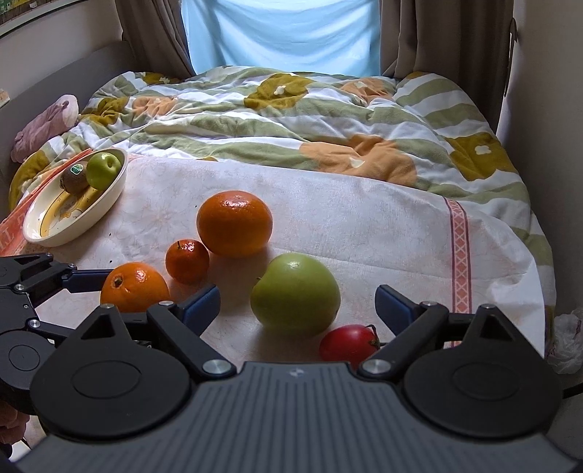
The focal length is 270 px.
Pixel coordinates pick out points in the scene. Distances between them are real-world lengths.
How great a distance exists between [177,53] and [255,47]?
1.553 ft

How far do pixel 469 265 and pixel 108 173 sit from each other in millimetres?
416

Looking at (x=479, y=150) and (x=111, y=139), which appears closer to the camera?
(x=479, y=150)

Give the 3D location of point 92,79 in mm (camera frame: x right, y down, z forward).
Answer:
(-1120, -800, 1020)

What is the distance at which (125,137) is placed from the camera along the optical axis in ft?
2.939

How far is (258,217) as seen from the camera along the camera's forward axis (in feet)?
0.670

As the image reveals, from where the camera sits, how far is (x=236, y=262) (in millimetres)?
224

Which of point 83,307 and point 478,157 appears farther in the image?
point 478,157

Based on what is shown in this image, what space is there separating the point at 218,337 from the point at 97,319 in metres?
0.121

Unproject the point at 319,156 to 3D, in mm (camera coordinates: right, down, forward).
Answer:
(57, -155, 612)

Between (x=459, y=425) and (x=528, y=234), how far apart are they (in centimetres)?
53.7

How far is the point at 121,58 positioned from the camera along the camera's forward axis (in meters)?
1.176

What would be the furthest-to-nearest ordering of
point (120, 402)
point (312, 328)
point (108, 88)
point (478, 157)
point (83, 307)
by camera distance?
point (108, 88) > point (478, 157) > point (83, 307) > point (312, 328) > point (120, 402)

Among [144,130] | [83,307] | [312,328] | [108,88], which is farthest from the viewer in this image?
[108,88]

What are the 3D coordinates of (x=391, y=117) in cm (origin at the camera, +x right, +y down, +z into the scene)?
(27.0, -29.7, 68.7)

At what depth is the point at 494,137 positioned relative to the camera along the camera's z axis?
63.6cm

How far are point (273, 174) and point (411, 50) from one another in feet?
3.144

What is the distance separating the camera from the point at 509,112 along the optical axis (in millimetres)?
837

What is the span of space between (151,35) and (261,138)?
1.274 meters

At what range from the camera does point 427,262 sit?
0.206m

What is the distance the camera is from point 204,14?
46.76 inches

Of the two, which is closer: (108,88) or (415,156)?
(415,156)

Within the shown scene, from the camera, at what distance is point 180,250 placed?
0.200 m
